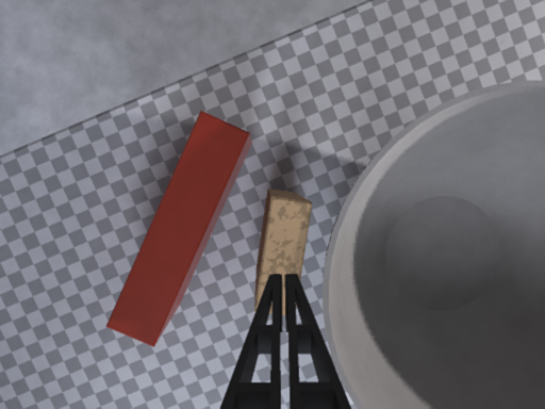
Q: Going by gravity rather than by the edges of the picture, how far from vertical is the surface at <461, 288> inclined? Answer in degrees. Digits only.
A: 90
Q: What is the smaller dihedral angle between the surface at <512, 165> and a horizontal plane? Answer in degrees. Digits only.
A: 56
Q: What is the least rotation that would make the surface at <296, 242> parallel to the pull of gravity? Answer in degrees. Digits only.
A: 90
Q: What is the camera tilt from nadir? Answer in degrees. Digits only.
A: 4
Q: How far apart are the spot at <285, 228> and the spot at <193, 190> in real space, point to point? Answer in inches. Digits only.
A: 2
